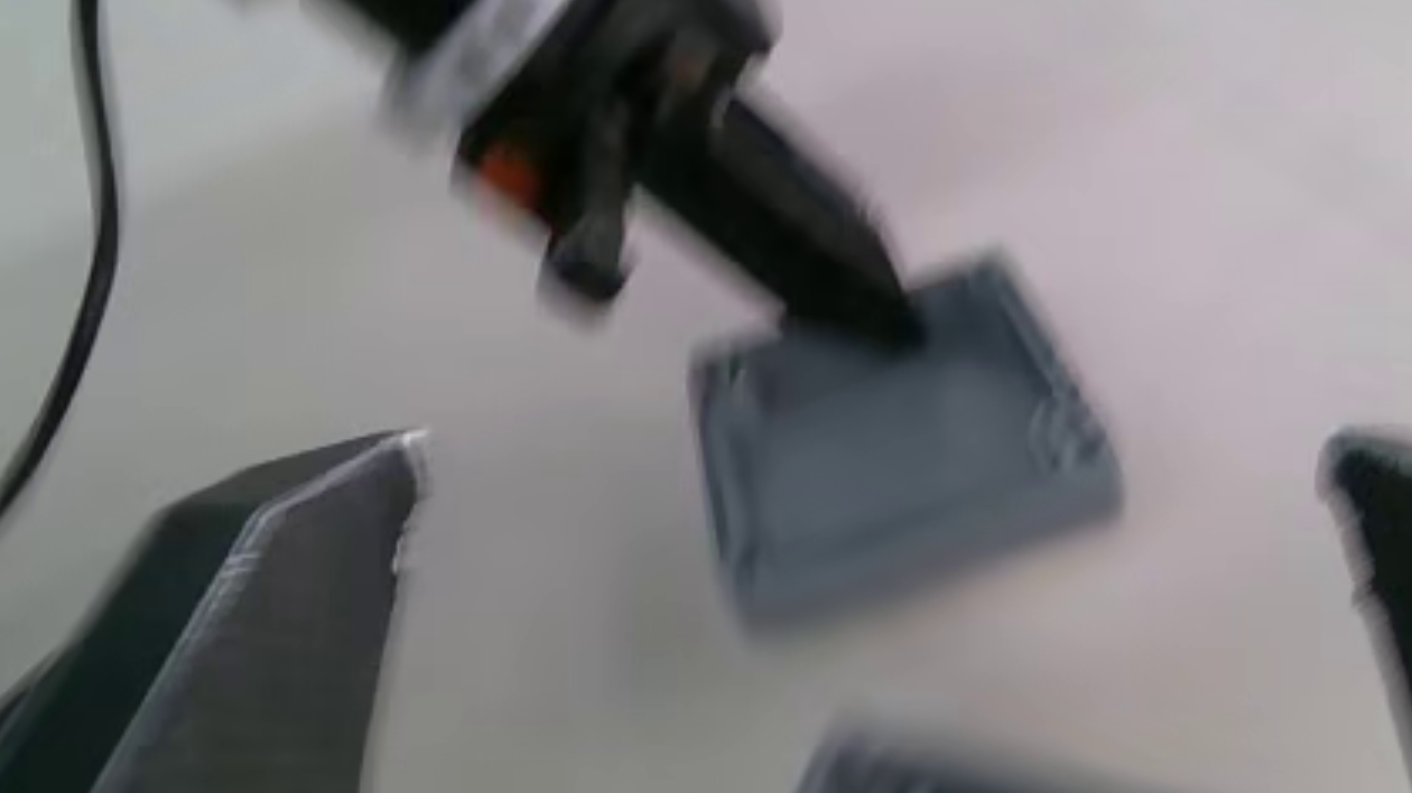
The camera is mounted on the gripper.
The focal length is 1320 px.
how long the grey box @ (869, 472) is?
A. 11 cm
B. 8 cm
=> B. 8 cm
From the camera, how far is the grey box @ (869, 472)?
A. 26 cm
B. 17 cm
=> A. 26 cm
